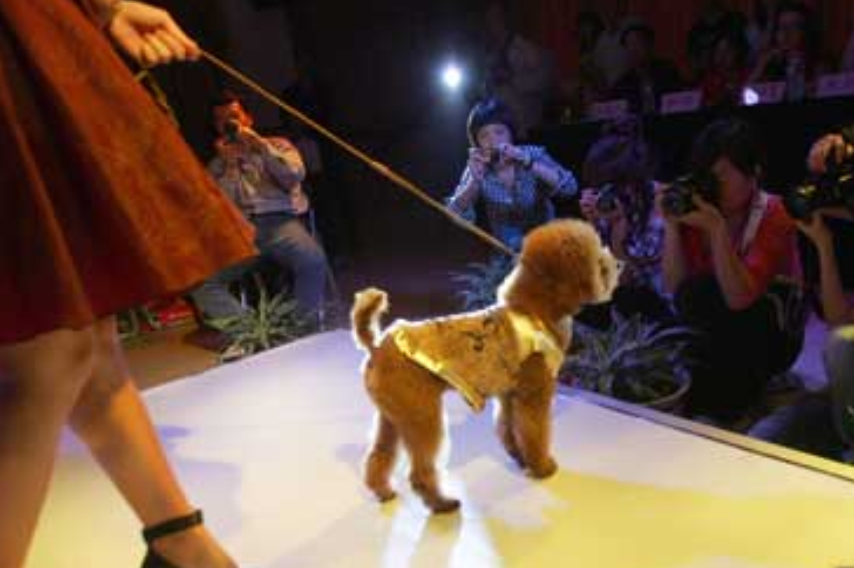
how far away is the man holding camera at (730,273) from the camera in this shot
Give it in m. Just the number.
2.71

Taking depth into account, what's the distance between the man holding camera at (730,273) and the camera at (824,191) (m)? Just the number.
0.45

